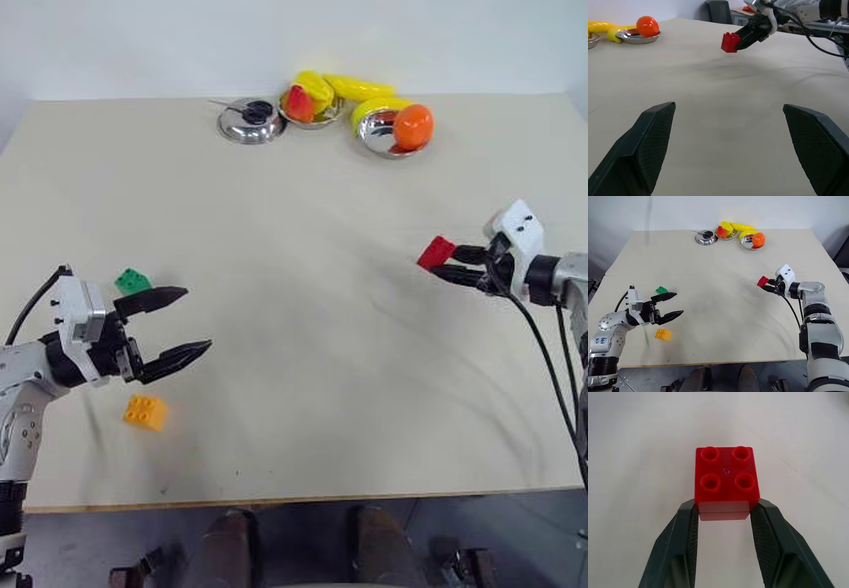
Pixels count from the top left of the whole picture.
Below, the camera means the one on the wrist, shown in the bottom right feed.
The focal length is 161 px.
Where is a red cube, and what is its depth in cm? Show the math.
Location: (726, 483)
Opposite edges: (695, 483), (758, 483)
Apparent span = 758 − 695 = 63 px
Physical span ≈ 3.2 cm
Depth = focal length × physical span ÷ apparent span = 161 × 3.2 ÷ 63 = 8.2 cm
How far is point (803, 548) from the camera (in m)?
0.059
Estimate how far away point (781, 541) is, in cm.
5.9
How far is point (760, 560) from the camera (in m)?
0.076
